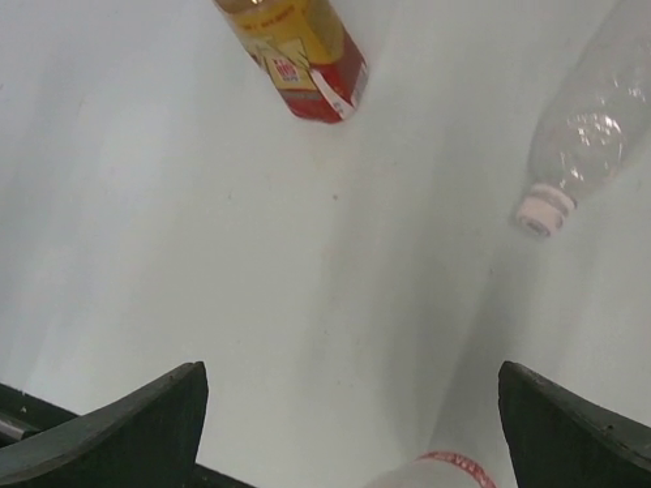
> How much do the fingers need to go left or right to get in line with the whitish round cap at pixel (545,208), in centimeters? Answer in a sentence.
The left-right offset of the whitish round cap at pixel (545,208) with respect to the end effector is 12.4 centimeters to the right.
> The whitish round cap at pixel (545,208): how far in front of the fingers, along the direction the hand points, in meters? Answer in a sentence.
Depth-wise, along the approach, the whitish round cap at pixel (545,208) lies in front of the fingers by 0.179 meters.
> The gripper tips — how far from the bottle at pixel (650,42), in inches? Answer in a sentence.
The distance from the fingertips to the bottle at pixel (650,42) is 14.5 inches.
